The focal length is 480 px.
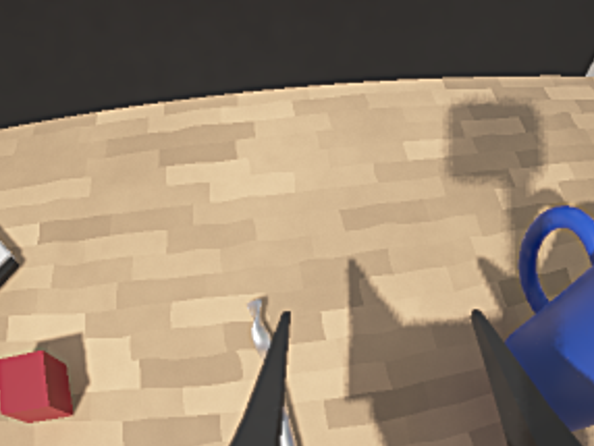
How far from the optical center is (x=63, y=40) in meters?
0.586

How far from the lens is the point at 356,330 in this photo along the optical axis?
0.791ft

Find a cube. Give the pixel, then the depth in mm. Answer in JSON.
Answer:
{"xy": [34, 386], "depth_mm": 195}

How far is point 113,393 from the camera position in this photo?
0.729ft

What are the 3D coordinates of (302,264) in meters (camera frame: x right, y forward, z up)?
(0.003, 0.260, -0.023)

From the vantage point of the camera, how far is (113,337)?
0.237 m

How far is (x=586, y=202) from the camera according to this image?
281 millimetres

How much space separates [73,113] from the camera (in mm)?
709

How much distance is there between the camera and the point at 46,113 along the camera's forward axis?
0.697 m

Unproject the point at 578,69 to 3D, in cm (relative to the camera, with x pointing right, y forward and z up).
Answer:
(53.4, 76.6, 29.1)

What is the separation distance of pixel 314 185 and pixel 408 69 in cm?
53.1

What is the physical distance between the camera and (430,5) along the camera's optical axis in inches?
24.60
